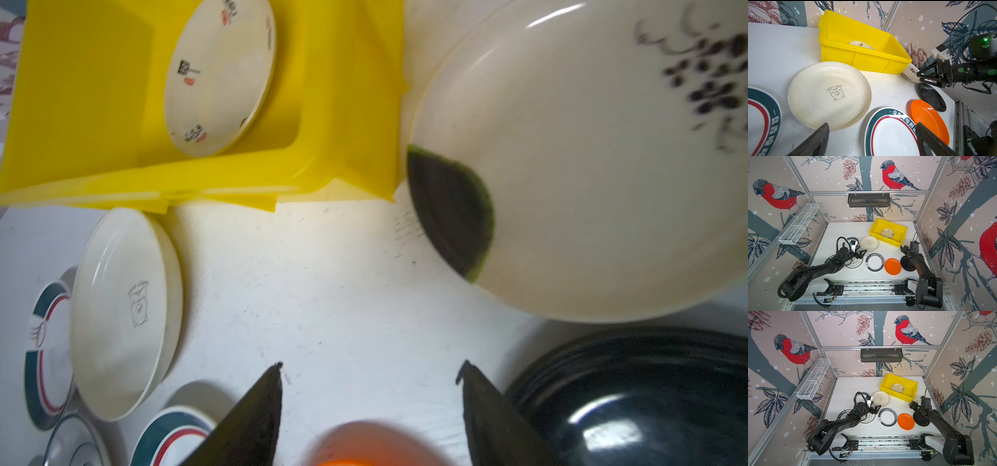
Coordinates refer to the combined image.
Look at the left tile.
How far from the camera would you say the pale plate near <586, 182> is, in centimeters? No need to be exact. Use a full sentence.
The pale plate near <586, 182> appears at a camera distance of 13 cm.
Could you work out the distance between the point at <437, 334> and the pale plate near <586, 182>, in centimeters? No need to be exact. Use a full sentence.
Taking depth into account, the point at <437, 334> and the pale plate near <586, 182> are 11 cm apart.
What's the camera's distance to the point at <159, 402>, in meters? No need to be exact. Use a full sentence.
The estimated depth of the point at <159, 402> from the camera is 0.27 m.
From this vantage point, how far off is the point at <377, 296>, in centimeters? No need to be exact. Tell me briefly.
The point at <377, 296> is at a depth of 17 cm.
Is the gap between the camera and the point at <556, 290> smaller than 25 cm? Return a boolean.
true
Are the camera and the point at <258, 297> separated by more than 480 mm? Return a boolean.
false
